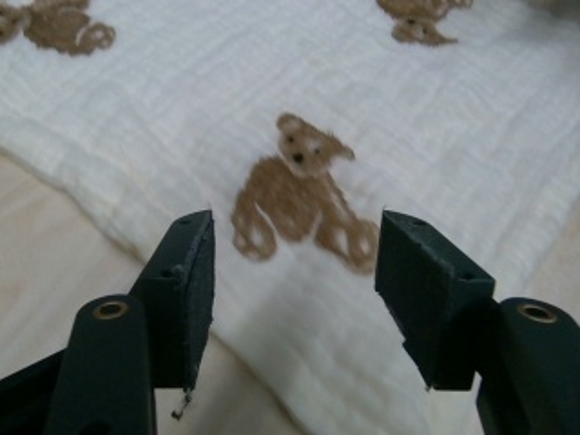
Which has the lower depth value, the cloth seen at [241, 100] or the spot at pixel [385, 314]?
the spot at pixel [385, 314]

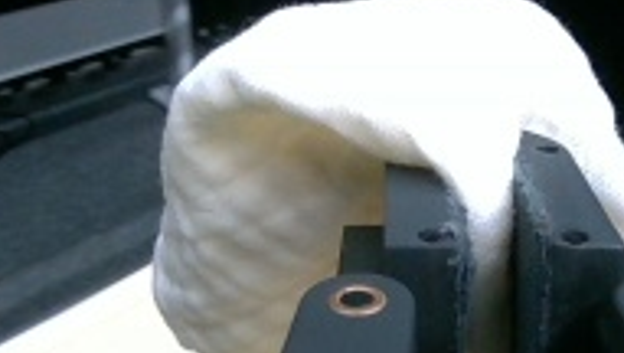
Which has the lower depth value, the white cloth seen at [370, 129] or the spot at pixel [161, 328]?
the white cloth seen at [370, 129]

